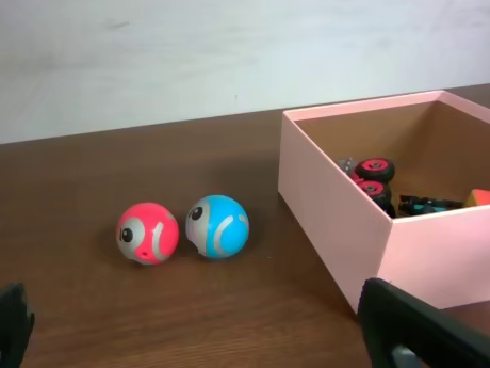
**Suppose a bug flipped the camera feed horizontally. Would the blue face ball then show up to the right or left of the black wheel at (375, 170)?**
right

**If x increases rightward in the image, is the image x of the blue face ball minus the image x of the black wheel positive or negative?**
negative

